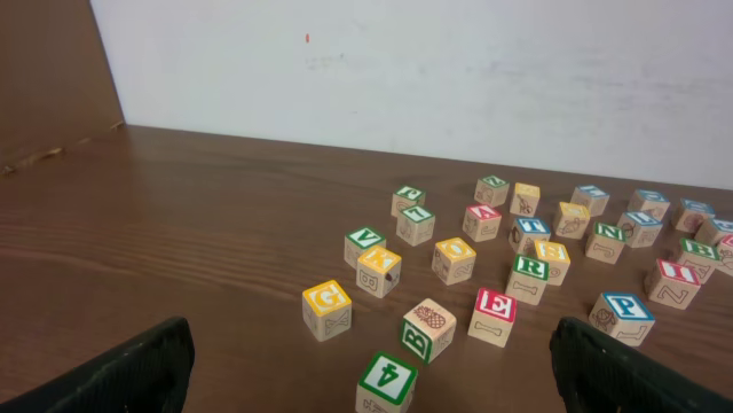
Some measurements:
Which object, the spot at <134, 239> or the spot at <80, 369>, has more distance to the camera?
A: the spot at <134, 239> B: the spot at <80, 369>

A: the spot at <134, 239>

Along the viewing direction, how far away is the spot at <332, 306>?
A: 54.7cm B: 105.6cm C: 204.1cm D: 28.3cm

D: 28.3cm

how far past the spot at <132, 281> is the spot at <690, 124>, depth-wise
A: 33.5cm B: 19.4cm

B: 19.4cm

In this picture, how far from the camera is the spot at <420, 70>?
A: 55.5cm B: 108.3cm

A: 55.5cm

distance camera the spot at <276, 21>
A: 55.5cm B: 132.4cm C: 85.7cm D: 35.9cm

A: 55.5cm

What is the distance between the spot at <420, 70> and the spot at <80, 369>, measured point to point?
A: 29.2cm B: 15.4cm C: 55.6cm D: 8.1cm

C: 55.6cm

